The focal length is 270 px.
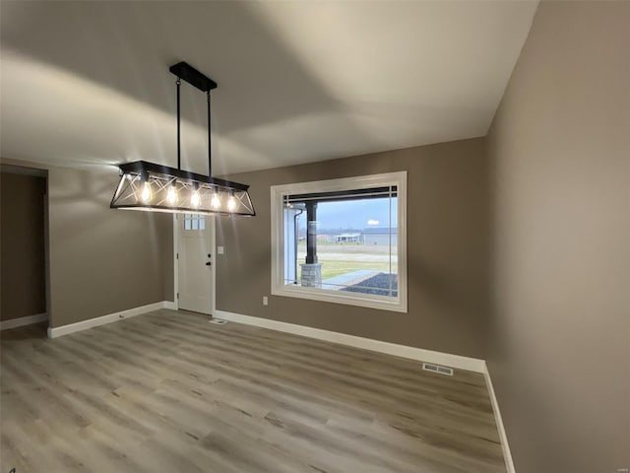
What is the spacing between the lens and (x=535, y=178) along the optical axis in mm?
1235

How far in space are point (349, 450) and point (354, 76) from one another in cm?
247

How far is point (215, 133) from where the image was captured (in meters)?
2.68

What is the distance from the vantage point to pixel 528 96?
1.33 m

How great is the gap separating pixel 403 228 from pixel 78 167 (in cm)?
462

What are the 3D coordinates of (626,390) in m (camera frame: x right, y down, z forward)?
(0.69, 0.34, 0.60)

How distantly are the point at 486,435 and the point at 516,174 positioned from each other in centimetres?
186

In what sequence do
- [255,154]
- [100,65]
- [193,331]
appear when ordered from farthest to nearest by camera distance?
[193,331] → [255,154] → [100,65]

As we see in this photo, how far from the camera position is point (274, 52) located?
1.49m

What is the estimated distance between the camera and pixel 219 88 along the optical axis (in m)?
1.86

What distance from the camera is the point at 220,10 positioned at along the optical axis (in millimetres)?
1202

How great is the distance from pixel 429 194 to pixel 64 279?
16.9 ft

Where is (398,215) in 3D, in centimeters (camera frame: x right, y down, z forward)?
(100, -25, 327)

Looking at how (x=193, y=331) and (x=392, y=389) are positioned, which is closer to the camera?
(x=392, y=389)

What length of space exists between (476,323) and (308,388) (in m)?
1.86

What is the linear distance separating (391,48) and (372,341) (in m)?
3.03

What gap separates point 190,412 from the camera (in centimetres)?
226

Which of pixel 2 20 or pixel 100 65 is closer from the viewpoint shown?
pixel 2 20

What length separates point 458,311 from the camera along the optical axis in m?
2.94

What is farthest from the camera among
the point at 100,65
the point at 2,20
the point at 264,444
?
the point at 264,444

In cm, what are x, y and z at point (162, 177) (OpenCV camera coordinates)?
(-104, -40, 185)

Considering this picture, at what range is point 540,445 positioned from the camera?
3.82ft
